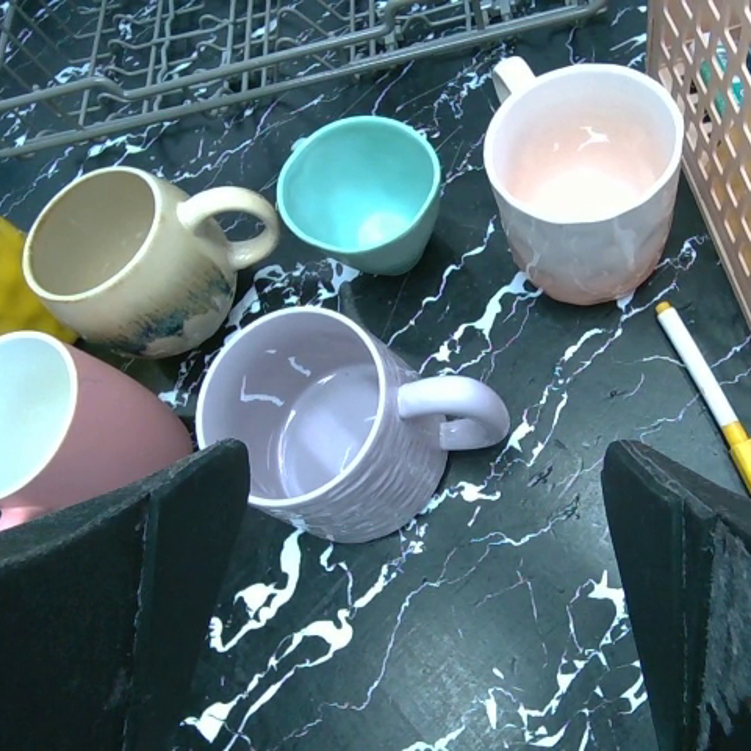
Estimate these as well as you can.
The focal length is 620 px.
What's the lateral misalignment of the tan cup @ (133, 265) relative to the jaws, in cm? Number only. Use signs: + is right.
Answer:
-15.4
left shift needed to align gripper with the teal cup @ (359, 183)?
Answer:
Yes
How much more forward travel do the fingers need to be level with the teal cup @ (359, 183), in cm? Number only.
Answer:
24.8
